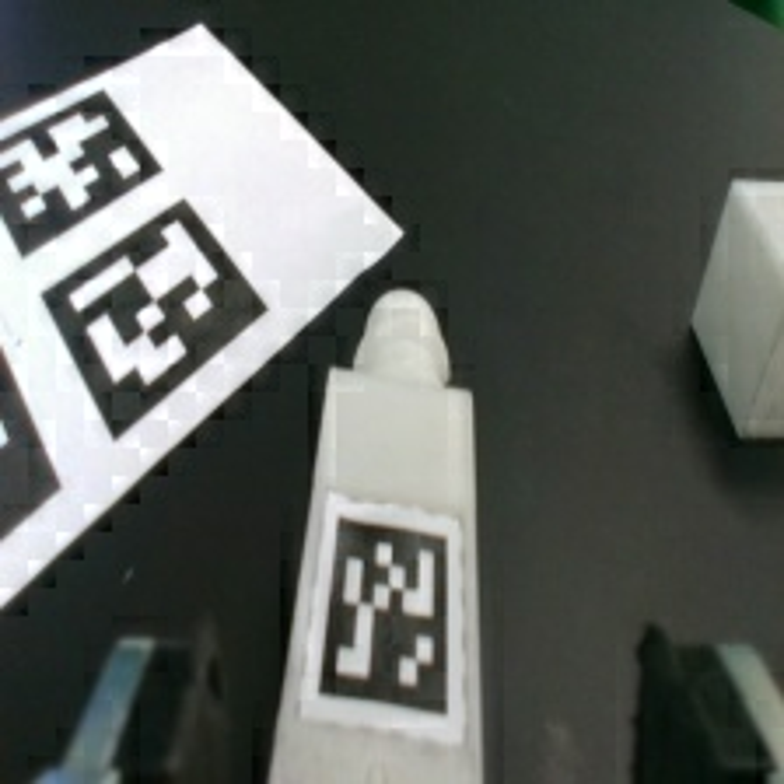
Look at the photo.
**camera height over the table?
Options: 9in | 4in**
4in

